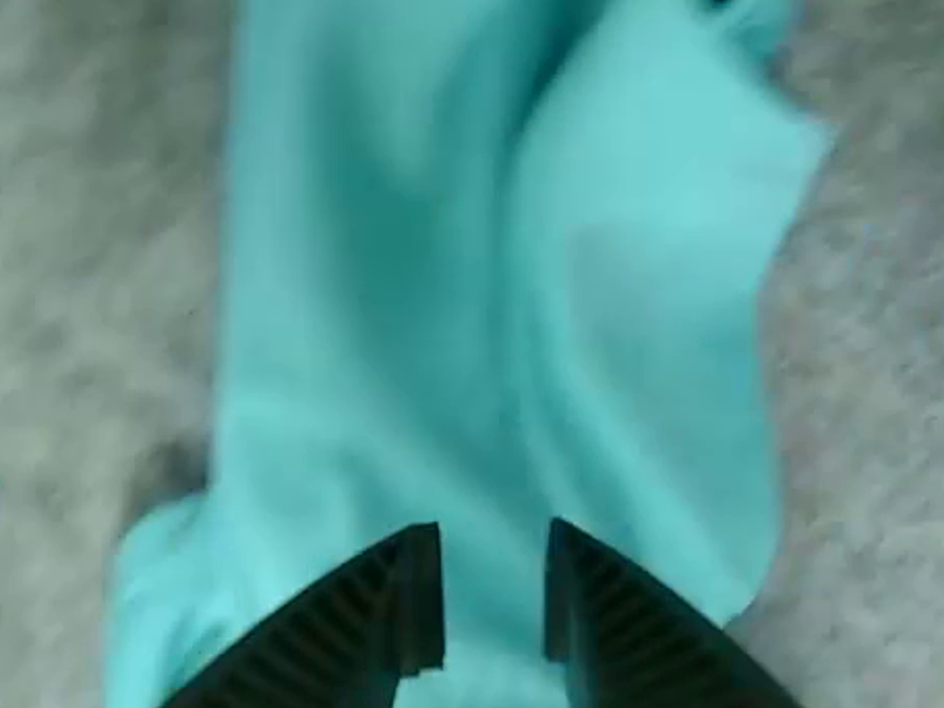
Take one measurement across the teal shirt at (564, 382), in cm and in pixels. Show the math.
Actual size ≈ 12.1 cm
Edges: (219, 339), (764, 407)
Apparent size = √((764 − 219)² + (407 − 339)²) = 549 px
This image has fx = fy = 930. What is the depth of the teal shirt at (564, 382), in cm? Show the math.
Distance = focal length × actual size / apparent size = 930 × 12.1 / 549 = 20.5 cm
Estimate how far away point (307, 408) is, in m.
0.207
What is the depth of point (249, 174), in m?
0.197
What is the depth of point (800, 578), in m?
0.214
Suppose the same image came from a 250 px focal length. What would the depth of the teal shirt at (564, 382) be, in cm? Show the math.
Distance = focal length × actual size / apparent size = 250 × 12.1 / 549 = 5.5 cm
